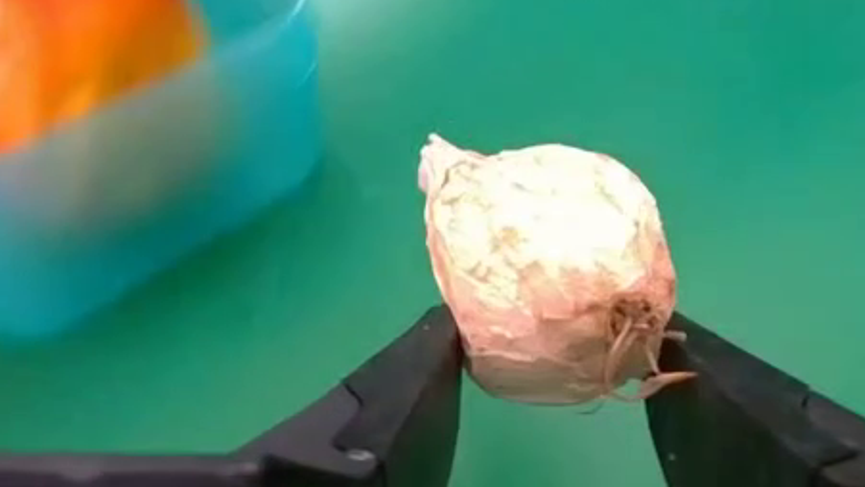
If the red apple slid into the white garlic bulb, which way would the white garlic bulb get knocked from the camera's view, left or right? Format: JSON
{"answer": "right"}
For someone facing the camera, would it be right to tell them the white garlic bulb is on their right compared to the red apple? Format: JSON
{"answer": "no"}
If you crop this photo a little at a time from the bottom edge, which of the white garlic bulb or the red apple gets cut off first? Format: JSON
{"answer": "the white garlic bulb"}
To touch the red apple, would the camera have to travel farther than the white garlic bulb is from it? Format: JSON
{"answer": "yes"}
